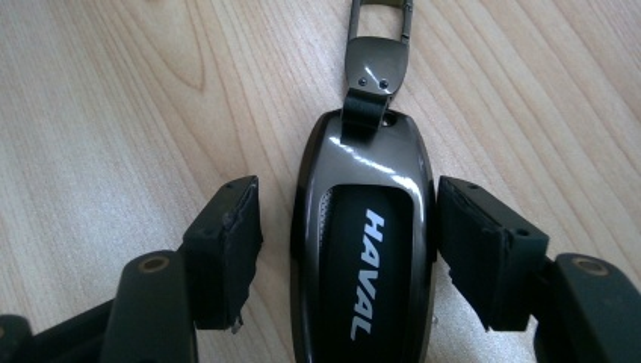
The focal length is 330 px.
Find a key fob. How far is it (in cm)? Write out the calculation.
Position in the image: (363, 245)
Endpoints: (292, 235), (431, 235)
Size in pixels = 431 - 292 = 139 px
Physical size ≈ 3.4 cm
Distance = focal length · physical size / size in pixels = 330 · 3.4 / 139 = 8.1 cm
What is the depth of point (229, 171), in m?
0.111
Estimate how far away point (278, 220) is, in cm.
10.9
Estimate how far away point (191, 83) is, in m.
0.116
